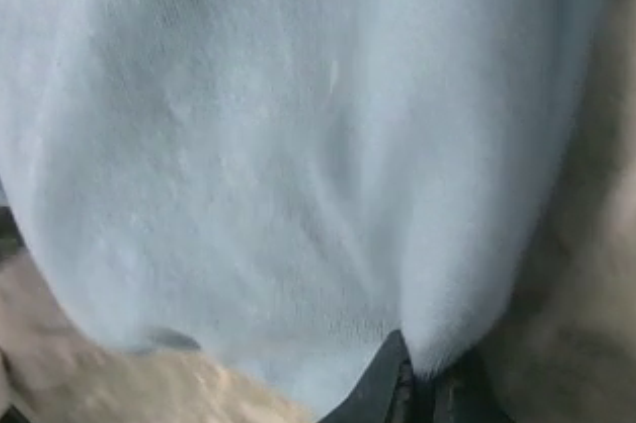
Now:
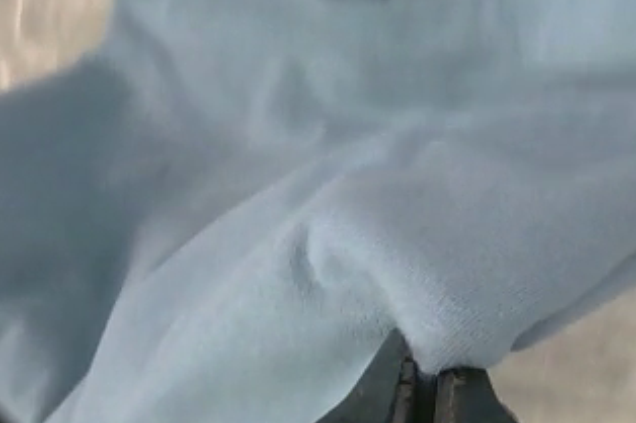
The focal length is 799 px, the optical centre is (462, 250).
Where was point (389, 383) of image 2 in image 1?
on the gripper
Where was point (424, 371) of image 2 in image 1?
on the gripper
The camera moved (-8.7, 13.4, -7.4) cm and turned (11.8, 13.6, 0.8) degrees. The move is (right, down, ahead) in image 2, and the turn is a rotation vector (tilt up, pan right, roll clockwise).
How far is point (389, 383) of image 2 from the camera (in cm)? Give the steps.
Same point in image 1: it moves with the camera, so can't triangulate
Depth ~ 11.3 cm
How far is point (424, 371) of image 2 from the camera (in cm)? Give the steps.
Same point in image 1: it moves with the camera, so can't triangulate
Depth ~ 12.0 cm
